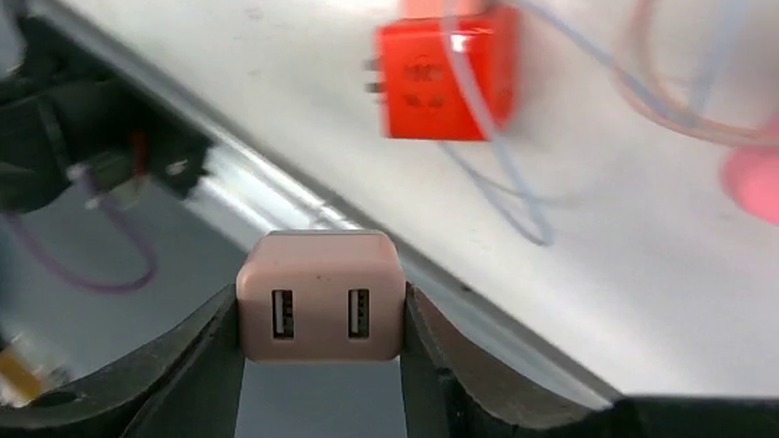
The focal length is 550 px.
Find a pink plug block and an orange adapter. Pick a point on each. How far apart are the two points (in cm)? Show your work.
Pink plug block: pixel (753, 168), depth ≈ 24.0 cm
Orange adapter: pixel (423, 102), depth ≈ 28.3 cm
Difference in the image plane ≈ 14.5 cm
Depth difference = 28.3 - 24.0 = 4.3 cm
Total distance = √(difference in the image plane² + depth difference²) = √(14.5² + 4.3²) = 15.1 cm
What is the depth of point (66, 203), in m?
0.581
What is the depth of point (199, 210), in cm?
48.7
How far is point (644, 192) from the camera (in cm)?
30.9
